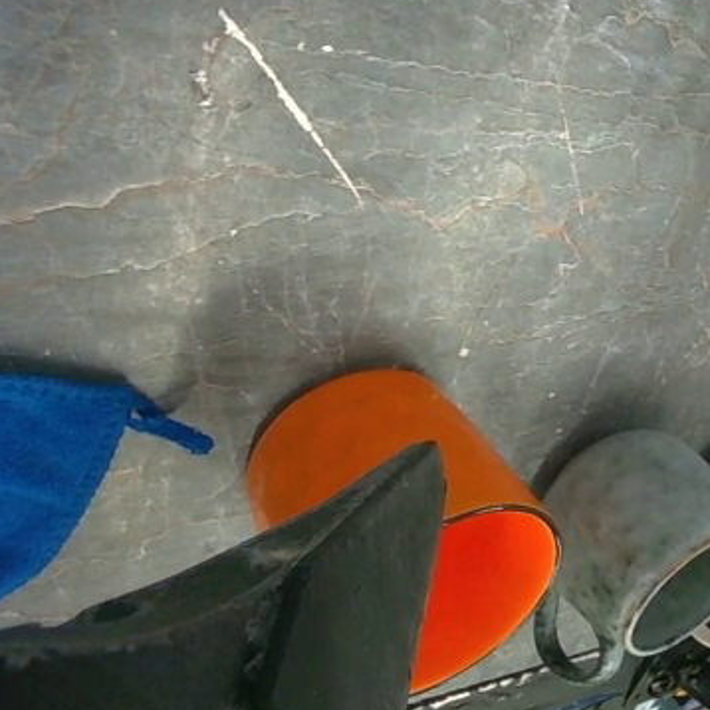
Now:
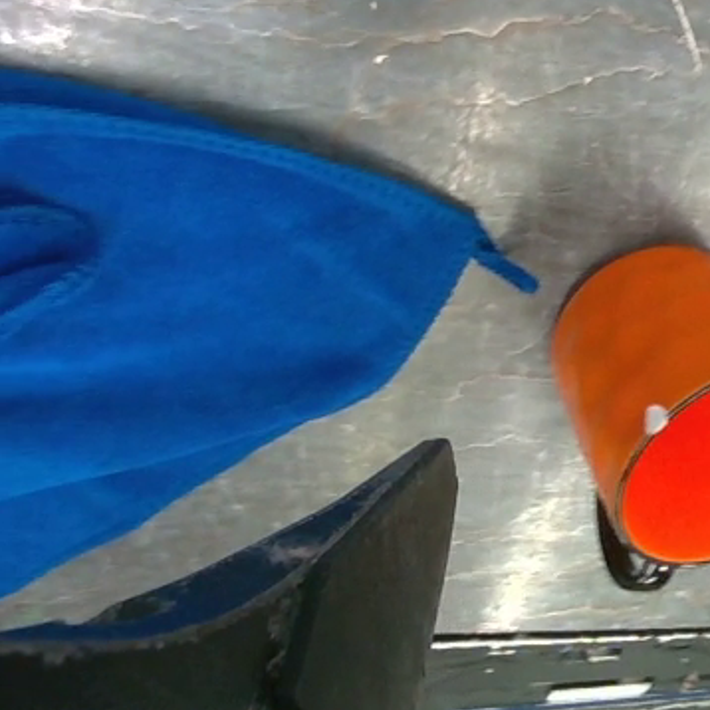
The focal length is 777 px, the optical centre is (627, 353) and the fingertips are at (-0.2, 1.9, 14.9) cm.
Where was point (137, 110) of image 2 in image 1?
out of view
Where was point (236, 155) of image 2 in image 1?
out of view
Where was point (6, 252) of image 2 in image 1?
out of view
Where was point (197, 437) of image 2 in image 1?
out of view
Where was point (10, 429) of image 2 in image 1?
out of view
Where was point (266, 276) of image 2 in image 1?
out of view
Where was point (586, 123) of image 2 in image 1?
[240, 273]
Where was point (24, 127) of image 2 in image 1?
out of view
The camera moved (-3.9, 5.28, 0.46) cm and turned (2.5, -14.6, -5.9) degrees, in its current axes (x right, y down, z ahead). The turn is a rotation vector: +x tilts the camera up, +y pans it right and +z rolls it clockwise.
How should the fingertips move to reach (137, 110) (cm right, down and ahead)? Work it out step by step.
Same point in image 1: out of view, so can't triangulate
Depth by eye ~ 19.8 cm
Right of the camera ~ -12.7 cm
Down from the camera ~ -6.3 cm
Offset = (right, down, depth) - fingertips = (-12.7, -6.3, 19.8) - (-0.2, 1.9, 14.9) = (-12.5, -8.2, 4.9) cm
If I closed now, would that point be between the fingertips? no
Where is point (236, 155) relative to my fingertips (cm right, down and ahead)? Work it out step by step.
Same point in image 1: out of view, so can't triangulate
Depth by eye ~ 20.7 cm
Right of the camera = (x - centre x) * depth / focal length = (236 - 627) * 20.7 / 777 = -10.4 cm
Down from the camera = (y - centre y) * depth / focal length = (155 - 353) * 20.7 / 777 = -5.3 cm
Offset = (right, down, depth) - fingertips = (-10.4, -5.3, 20.7) - (-0.2, 1.9, 14.9) = (-10.2, -7.2, 5.8) cm
If I closed now, would that point be between the fingertips? no
